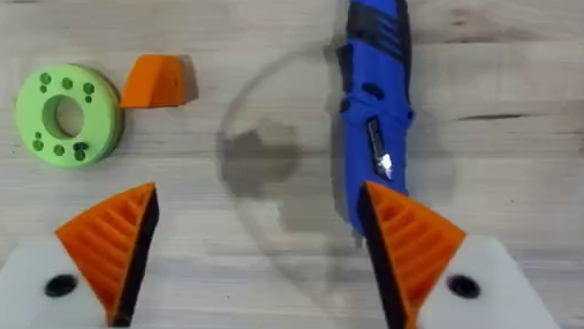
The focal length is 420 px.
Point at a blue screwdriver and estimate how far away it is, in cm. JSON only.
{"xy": [376, 75], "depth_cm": 30.8}
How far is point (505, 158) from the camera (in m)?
0.346
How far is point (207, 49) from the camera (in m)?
0.355
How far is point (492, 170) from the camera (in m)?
0.349
